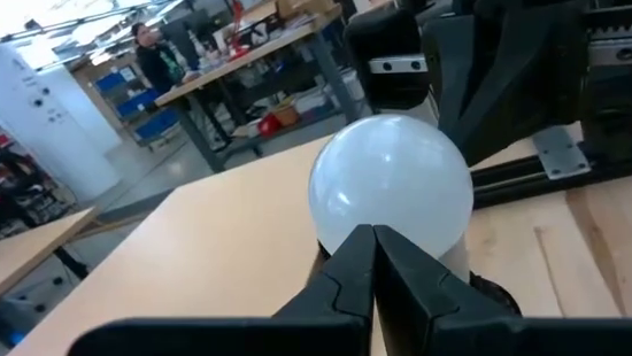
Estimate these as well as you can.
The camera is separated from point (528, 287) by 0.4m.
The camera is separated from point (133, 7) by 5.2m.
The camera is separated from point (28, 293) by 3.3m.
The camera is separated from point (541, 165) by 0.5m.
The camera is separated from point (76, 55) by 5.2m.
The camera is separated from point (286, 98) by 2.8m.
